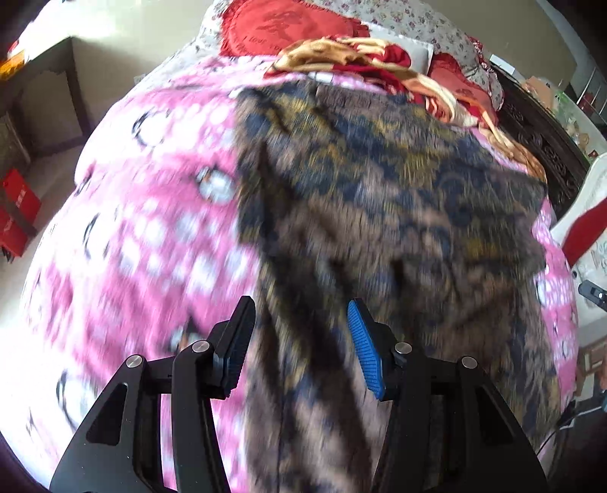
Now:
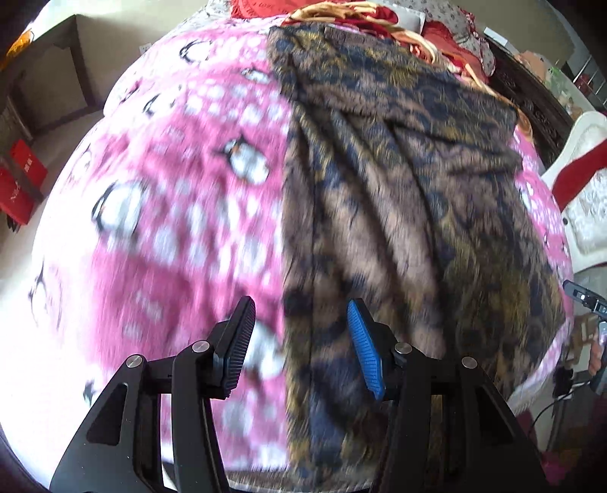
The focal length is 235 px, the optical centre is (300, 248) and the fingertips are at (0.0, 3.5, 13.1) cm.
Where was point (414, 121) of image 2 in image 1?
[431, 244]
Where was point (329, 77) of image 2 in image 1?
[318, 183]
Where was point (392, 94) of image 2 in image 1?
[405, 206]
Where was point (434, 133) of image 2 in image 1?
[455, 255]
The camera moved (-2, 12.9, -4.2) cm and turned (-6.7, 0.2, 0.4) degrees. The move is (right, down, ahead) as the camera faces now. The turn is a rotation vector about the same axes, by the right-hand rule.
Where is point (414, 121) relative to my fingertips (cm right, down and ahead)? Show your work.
Same point in image 1: (431, 244)
Lens distortion: too large to triangulate
Depth by eye ≈ 22.8 cm
Right of the camera ≈ 13.8 cm
Down from the camera ≈ -15.3 cm
Offset = (right, down, depth) - fingertips = (13.8, -15.3, 22.8) - (0.0, 3.5, 13.1) = (13.8, -18.8, 9.7) cm
Would the fingertips close on that exact spot? no
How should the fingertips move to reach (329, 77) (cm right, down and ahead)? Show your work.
Same point in image 1: (318, 183)
Lens distortion: too large to triangulate
Depth by eye ≈ 22.1 cm
Right of the camera ≈ 3.4 cm
Down from the camera ≈ -20.0 cm
Offset = (right, down, depth) - fingertips = (3.4, -20.0, 22.1) - (0.0, 3.5, 13.1) = (3.4, -23.5, 9.0) cm
Would the fingertips close on that exact spot? no
